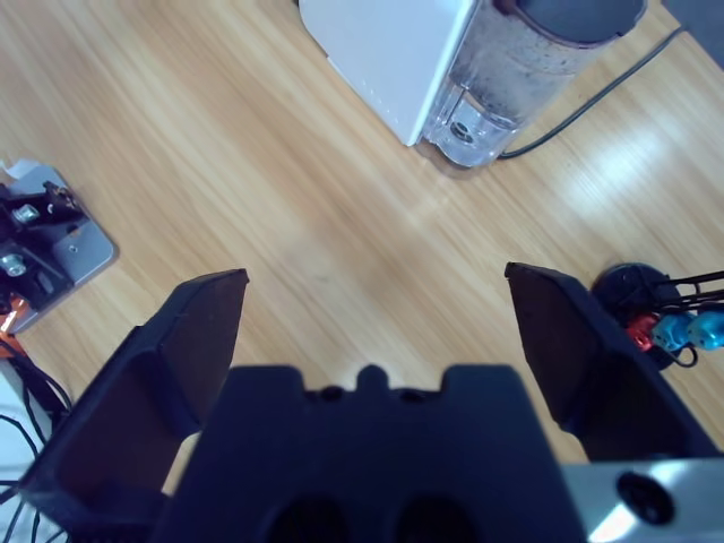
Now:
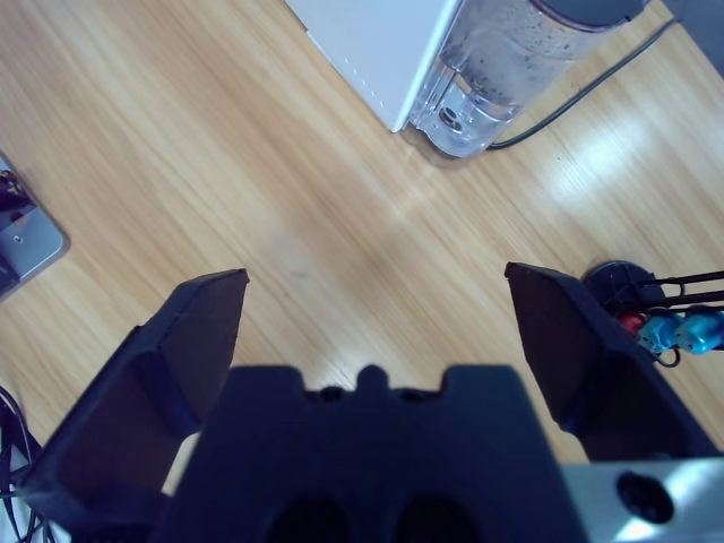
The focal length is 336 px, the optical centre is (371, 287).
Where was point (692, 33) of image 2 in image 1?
[700, 40]
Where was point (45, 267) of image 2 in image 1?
[97, 274]
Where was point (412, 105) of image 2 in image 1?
[425, 121]
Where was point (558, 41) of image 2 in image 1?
[555, 58]
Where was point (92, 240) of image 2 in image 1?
[138, 249]
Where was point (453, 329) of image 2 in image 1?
[468, 330]
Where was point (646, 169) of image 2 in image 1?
[657, 173]
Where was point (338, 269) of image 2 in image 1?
[358, 274]
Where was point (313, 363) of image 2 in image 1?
[336, 363]
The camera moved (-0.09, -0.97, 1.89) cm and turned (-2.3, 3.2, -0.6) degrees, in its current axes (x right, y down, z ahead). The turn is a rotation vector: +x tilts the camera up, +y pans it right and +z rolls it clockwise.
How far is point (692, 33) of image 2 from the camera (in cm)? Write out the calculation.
Match in image 1: (700, 40)
Lens distortion: too large to triangulate
Estimated depth ~ 40.4 cm
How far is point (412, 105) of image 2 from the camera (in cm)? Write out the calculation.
Match in image 1: (425, 121)
Lens distortion: small
Without the rotation = (425, 121) rotated by (2.3, -3.2, 0.6) degrees = (409, 106)
Parallax in x = 409 - 412 = -3 px, too small to triangulate
Estimated depth ~ 27.7 cm
